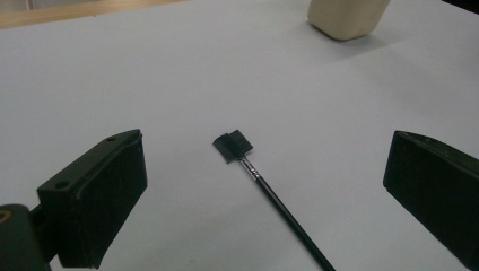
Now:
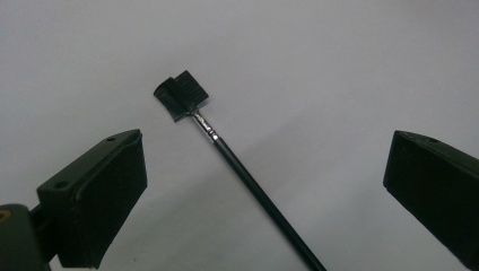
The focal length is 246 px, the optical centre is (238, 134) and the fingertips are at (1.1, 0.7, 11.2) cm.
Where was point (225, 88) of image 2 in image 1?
[265, 143]
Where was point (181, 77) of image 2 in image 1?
[233, 133]
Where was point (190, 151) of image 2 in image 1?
[237, 185]
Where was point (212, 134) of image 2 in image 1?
[255, 174]
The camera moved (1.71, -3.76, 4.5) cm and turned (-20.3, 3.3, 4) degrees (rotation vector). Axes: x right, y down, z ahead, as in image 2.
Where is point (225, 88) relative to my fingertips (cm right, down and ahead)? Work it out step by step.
Match in image 1: (265, 143)
Lens distortion: small
Corrected for the turn = (265, 143) rotated by (20.3, -3.3, -4) degrees = (249, 52)
Parallax in y = 52 - 88 = -36 px
Pixels from centre = 52 - 134 = -82 px
Depth = (focal length * move down - pixels from centre * move ahead) / parallax = (246 * (-3.76) - (-82) * 4.5) / (-36) = (-924.96 - (-369)) / (-36) = -555.96 / (-36) = 15.4 cm
Right of the camera = (x - centre x) * depth / focal length = (225 - 238) * 15.4 / 246 = -0.8 cm
Down from the camera = (y - centre y) * depth / focal length = (88 - 134) * 15.4 / 246 = -2.9 cm
Offset = (right, down, depth) - fingertips = (-0.8, -2.9, 15.4) - (1.1, 0.7, 11.2) = (-1.9, -3.6, 4.2) cm
If I closed now, would that point be between the fingertips? no
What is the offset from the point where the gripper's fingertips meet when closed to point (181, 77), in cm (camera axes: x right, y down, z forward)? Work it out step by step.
Match in image 1: (233, 133)
Lens distortion: small
Corrected for the turn = (233, 133) rotated by (20.3, -3.3, -4) degrees = (215, 43)
Parallax in x = 215 - 181 = 34 px
Pixels from centre = 215 - 238 = -23 px
Depth = (focal length * move right - pixels from centre * move ahead) / parallax = (246 * 1.71 - (-23) * 4.5) / 34 = (420.66 - (-103.5)) / 34 = 524.16 / 34 = 15.4 cm
Right of the camera = (x - centre x) * depth / focal length = (181 - 238) * 15.4 / 246 = -3.6 cm
Down from the camera = (y - centre y) * depth / focal length = (77 - 134) * 15.4 / 246 = -3.6 cm
Offset = (right, down, depth) - fingertips = (-3.6, -3.6, 15.4) - (1.1, 0.7, 11.2) = (-4.7, -4.3, 4.2) cm
If I closed now, would that point be between the fingertips? no
